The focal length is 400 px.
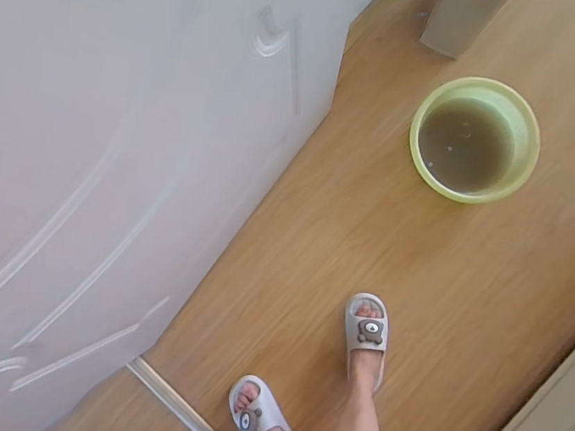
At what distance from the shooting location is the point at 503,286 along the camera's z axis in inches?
44.47

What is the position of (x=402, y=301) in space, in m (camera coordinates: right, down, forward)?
(0.324, 0.242, 1.138)

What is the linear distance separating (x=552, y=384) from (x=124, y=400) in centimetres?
110.3

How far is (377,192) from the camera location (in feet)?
3.797

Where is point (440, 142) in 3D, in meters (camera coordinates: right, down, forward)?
(0.432, -0.207, 1.138)

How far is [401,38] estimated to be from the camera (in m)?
1.159

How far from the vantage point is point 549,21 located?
1.195 meters

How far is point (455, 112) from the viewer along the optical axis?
1.095 m

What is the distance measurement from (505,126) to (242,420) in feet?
3.362

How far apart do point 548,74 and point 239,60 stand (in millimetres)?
1031

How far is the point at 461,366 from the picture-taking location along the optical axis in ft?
3.690

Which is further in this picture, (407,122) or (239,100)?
(407,122)

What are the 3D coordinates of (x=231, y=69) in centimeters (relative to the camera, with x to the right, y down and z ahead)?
(-9.7, -25.3, 70.3)

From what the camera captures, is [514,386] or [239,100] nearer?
[239,100]

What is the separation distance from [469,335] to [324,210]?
1.741 ft

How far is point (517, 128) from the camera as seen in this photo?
1053 millimetres

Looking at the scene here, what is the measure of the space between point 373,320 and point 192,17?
0.825m

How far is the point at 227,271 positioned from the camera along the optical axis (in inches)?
45.86

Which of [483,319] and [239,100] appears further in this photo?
[483,319]

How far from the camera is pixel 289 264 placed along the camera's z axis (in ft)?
3.773

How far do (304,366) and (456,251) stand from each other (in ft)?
1.754
